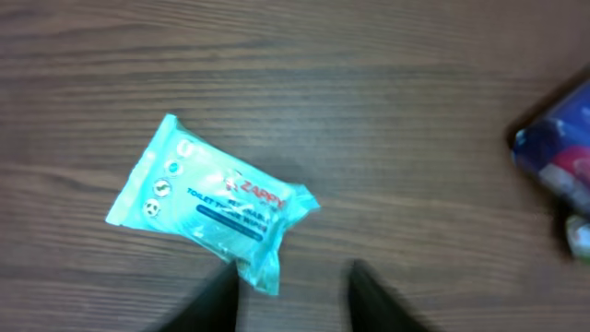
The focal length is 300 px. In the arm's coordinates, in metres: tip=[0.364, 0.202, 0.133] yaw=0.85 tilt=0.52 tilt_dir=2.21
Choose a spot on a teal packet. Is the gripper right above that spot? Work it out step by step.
Teal packet: at (195, 195)
Going straight down, the gripper lands at: (273, 227)
Gap right in the image ≈ -0.055 m
Gap up in the image ≈ 0.023 m
Image right, in the arm's axes = (cos(yaw), sin(yaw)) = (cos(0.85), sin(0.85)) = (0.660, 0.751)
Image up, in the arm's axes = (-sin(yaw), cos(yaw)) = (-0.751, 0.660)
Move = gap right · image right + gap up · image up = -0.055 · (0.660, 0.751) + 0.023 · (-0.751, 0.660) = (-0.054, -0.026) m
Target = tip + move = (0.364, 0.202) + (-0.054, -0.026) = (0.310, 0.176) m
Distance to move = √((-0.054)² + (-0.026)²) = 0.060 m
Lined up (within 0.02 m)? 0.060 ≥ 0.02, so no
